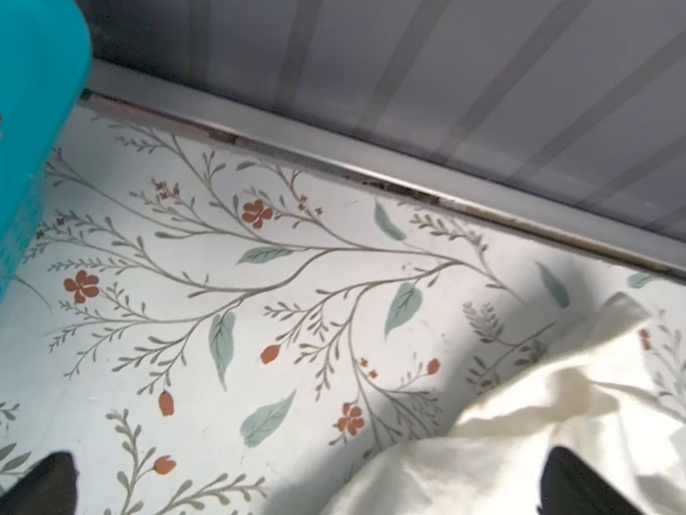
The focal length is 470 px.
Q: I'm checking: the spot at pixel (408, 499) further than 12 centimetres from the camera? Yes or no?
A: Yes.
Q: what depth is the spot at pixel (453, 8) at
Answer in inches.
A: 8.6
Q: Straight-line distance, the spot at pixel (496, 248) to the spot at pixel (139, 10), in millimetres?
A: 245
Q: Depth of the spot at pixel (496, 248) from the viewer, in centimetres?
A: 29.3
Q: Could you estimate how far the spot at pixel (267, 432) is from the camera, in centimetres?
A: 22.5
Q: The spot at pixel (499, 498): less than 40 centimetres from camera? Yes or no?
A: Yes.
